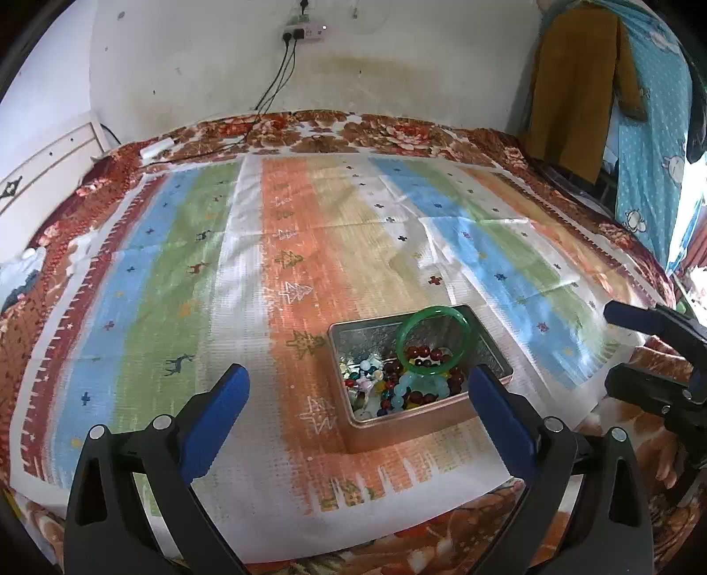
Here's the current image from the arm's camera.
Estimate how far from the lens the striped bed cloth at pixel (x=154, y=310) is. [centimeters]
27.9cm
Estimate how far from the lens the spot at pixel (x=198, y=192) is. [centimeters]
52.4cm
Estimate how far from the lens the spot at pixel (x=285, y=278) is. [centimeters]
35.5cm
Estimate how far from the lens the rectangular silver metal tin at pixel (x=421, y=426) is. [centimeters]
19.3cm
Estimate how far from the lens the spot at pixel (x=419, y=505) is. [centimeters]
16.9cm
Estimate how far from the lens the spot at pixel (x=404, y=69) is. [centimeters]
86.8cm
How do the spot at pixel (x=263, y=116) and the spot at pixel (x=355, y=270) compare, which is closer to the camera?
the spot at pixel (x=355, y=270)
